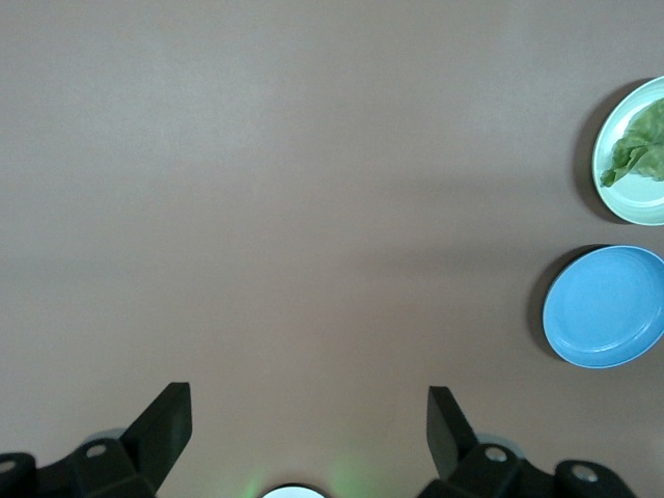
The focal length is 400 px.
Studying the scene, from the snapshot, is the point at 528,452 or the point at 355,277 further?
the point at 528,452

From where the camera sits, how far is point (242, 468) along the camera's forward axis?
0.67 metres

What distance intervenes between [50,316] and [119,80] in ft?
1.19

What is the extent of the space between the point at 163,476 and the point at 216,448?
0.61 metres

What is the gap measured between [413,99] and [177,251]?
390 mm

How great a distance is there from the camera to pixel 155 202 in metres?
0.56

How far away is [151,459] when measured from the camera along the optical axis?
0.12 metres

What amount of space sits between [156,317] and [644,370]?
0.78 meters

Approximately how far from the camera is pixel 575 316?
61.2 centimetres

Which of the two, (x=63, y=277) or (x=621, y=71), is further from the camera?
(x=63, y=277)

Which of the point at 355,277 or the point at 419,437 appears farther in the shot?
the point at 419,437

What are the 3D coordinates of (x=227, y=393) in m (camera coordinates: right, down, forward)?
(-0.171, 0.223, 0.637)

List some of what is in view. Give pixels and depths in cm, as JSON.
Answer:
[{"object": "leaf", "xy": [635, 155], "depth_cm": 53.9}]

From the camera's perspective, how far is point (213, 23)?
1.651 ft

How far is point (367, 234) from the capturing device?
577 millimetres

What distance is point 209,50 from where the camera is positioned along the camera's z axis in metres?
0.51

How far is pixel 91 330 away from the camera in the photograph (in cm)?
60.4

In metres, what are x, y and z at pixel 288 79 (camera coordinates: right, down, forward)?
(-0.060, -0.227, 0.522)
